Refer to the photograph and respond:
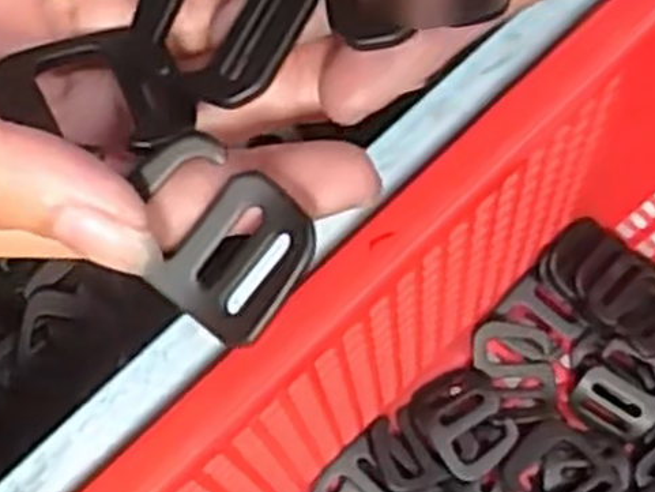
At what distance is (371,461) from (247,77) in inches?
7.69

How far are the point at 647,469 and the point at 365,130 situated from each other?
0.158 m

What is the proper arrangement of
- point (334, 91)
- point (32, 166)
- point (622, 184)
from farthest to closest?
point (622, 184) > point (334, 91) > point (32, 166)

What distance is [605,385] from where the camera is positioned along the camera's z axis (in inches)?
13.46

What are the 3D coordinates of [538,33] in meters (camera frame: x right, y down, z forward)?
(0.049, -0.050, 0.254)

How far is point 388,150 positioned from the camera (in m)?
0.246

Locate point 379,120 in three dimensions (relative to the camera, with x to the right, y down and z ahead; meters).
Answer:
(0.012, -0.029, 0.248)

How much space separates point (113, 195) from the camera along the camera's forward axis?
0.508ft

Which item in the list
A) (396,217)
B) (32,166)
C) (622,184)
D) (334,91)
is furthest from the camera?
(622,184)

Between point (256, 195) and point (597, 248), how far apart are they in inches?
8.28

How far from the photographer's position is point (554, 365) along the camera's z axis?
0.352 meters

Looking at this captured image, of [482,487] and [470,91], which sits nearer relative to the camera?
[470,91]

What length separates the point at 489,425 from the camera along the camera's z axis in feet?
1.120

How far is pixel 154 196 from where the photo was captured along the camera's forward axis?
0.544ft

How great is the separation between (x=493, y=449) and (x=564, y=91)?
5.48 inches

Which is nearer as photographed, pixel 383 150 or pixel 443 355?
pixel 383 150

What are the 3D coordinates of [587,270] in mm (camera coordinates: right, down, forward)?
(82, 8, 346)

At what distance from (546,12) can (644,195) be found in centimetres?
9.7

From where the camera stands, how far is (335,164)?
0.169 meters

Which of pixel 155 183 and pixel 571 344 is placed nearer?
pixel 155 183

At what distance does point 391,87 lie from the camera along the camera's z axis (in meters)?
0.173

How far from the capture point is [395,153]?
0.246 metres
